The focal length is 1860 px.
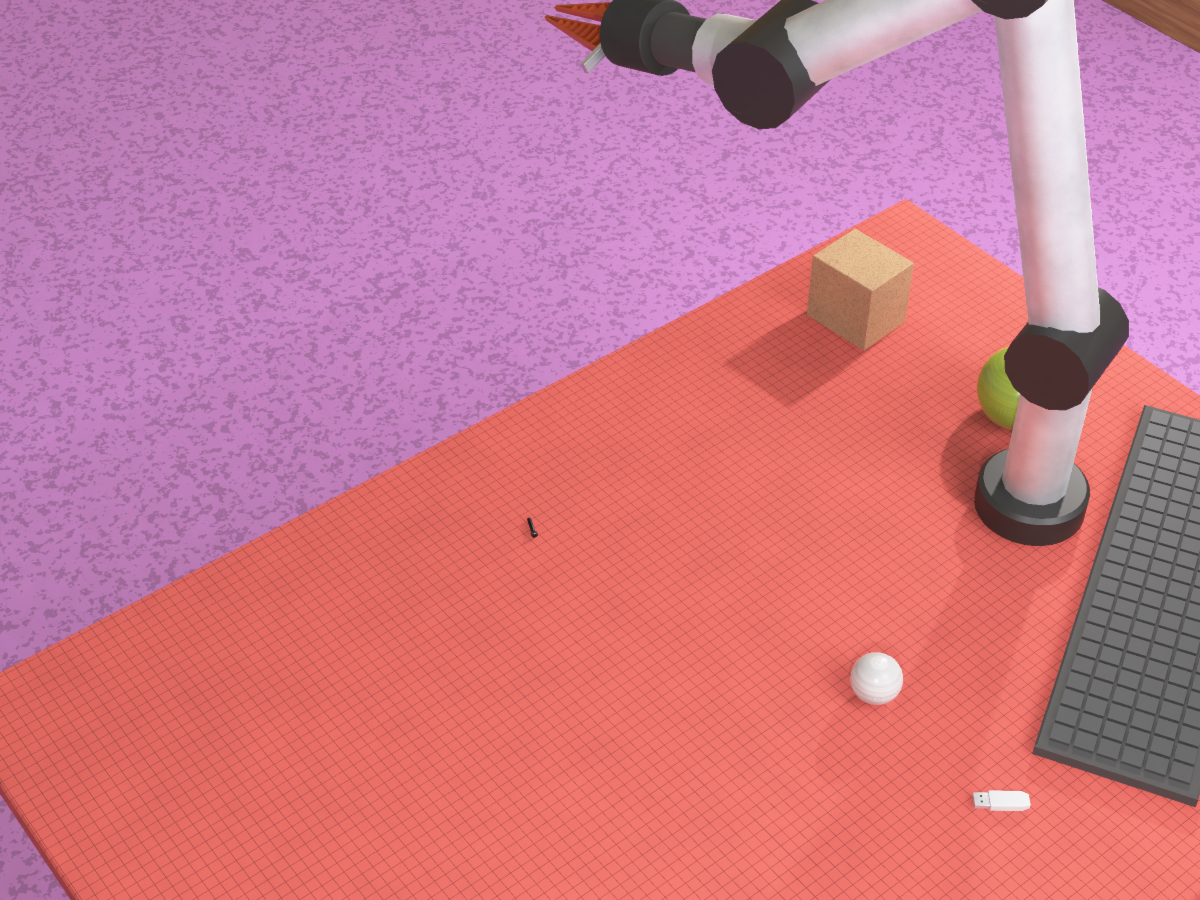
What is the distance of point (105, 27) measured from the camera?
11.235 ft

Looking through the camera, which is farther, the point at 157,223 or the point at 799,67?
the point at 157,223

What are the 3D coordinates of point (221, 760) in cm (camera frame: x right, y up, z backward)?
(-30.3, -24.9, -148.9)

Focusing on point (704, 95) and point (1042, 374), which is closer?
point (1042, 374)

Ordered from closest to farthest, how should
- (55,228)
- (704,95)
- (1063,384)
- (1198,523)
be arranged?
(1063,384) < (1198,523) < (55,228) < (704,95)

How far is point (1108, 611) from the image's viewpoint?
1.582 meters

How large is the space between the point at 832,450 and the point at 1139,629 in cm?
33.1

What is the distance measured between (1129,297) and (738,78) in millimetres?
1589

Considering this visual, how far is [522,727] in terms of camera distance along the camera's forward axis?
1512 mm

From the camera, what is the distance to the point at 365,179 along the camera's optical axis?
3.091 metres

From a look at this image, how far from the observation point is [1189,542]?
5.366ft

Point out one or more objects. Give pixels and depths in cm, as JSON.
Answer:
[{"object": "plug", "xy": [1002, 800], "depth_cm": 145.3}, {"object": "ball", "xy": [876, 678], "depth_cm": 150.0}]

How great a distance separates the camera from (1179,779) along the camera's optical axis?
1.456 meters

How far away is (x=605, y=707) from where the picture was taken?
1.527 m

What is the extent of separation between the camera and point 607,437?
1.754 metres

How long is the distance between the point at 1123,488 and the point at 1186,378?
3.720 feet

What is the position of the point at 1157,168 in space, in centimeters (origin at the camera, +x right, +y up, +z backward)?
(93.3, 47.1, -311.5)

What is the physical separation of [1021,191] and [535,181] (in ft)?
5.613
